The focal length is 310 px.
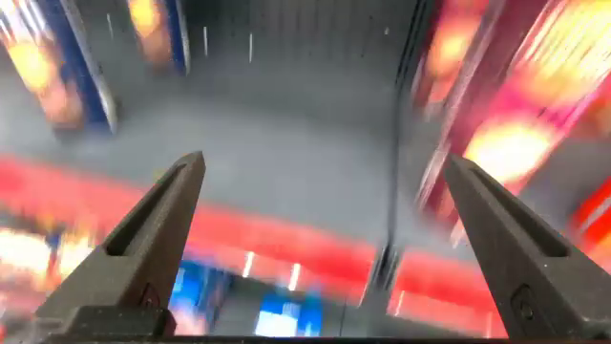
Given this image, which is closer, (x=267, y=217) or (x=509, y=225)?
(x=509, y=225)

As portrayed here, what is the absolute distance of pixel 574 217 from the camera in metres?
0.26

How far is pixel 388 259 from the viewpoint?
0.802ft

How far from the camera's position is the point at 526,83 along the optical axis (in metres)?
0.17

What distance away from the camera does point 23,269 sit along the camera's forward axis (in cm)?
52.4

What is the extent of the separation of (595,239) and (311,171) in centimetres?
22.7

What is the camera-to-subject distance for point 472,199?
10.2 centimetres

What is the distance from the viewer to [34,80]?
281 mm

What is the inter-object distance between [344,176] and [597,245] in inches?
7.83

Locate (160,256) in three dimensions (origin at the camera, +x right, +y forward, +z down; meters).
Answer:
(-0.038, 0.084, 0.023)

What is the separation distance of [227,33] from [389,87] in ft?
0.86

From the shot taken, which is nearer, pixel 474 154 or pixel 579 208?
pixel 474 154

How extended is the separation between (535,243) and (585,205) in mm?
234

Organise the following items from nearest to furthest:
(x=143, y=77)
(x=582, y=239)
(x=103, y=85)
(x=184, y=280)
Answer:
(x=582, y=239) → (x=103, y=85) → (x=143, y=77) → (x=184, y=280)

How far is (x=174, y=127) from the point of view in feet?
1.10

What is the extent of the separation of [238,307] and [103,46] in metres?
0.49

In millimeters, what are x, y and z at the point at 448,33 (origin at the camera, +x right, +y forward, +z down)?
(143, 307, -136)

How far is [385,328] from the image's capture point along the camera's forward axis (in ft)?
1.89

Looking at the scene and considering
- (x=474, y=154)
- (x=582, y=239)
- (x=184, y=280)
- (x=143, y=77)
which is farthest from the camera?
(x=184, y=280)

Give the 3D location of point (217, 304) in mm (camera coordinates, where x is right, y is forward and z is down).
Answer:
(-159, 575, 246)

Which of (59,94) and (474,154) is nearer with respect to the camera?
(474,154)

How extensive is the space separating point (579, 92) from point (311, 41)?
1.174 feet

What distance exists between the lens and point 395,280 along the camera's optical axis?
0.24 m
